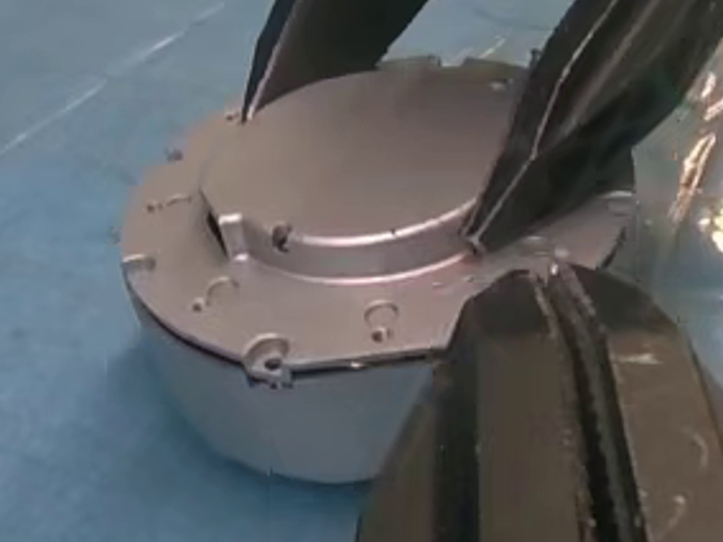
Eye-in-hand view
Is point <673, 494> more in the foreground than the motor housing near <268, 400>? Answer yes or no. Yes.
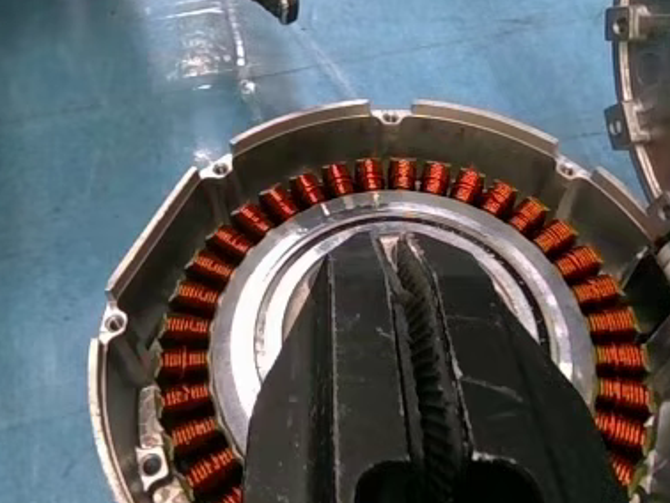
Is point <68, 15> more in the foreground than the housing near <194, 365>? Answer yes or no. No.
